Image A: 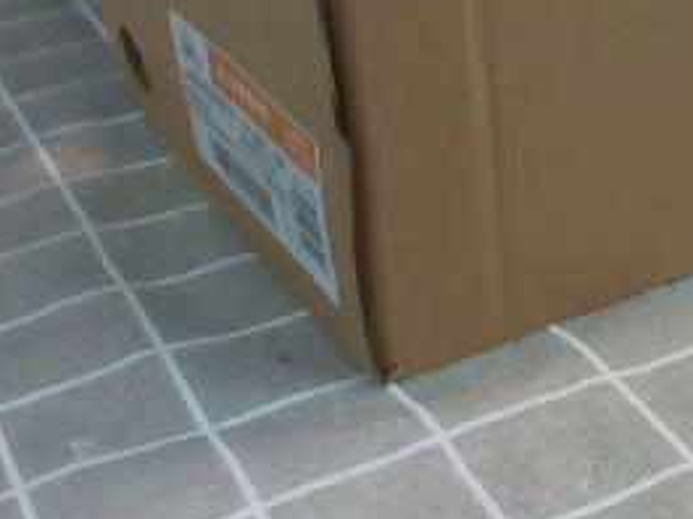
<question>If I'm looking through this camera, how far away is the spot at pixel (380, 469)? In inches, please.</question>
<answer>about 15.3 inches</answer>
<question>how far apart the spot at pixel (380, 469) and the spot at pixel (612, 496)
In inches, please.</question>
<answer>about 2.3 inches</answer>
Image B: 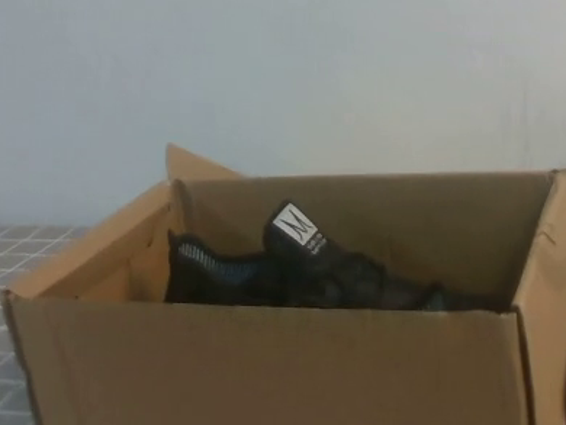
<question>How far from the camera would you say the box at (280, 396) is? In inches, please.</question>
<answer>about 19.5 inches</answer>
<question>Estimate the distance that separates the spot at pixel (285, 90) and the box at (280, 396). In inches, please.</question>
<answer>about 16.7 inches</answer>
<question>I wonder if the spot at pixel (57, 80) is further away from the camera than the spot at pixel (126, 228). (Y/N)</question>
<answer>Y</answer>
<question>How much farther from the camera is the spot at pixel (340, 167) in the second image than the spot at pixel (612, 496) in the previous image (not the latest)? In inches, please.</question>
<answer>19.7 inches</answer>
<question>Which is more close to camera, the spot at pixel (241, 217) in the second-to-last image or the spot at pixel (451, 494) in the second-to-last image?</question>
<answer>the spot at pixel (451, 494) in the second-to-last image</answer>
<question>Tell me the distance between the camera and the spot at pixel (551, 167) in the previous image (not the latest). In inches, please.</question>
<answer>about 16.0 inches</answer>
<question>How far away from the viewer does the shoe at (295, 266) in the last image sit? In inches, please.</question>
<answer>about 24.0 inches</answer>
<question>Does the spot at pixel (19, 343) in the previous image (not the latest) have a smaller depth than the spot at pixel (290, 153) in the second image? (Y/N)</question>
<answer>Y</answer>
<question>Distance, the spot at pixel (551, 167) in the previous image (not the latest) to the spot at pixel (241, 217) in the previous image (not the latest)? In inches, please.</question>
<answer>about 4.6 inches</answer>
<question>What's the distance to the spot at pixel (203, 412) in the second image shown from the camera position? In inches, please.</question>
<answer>about 20.6 inches</answer>
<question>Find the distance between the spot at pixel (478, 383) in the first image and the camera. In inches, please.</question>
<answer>about 16.3 inches</answer>
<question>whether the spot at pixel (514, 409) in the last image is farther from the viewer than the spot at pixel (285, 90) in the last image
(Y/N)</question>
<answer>N</answer>
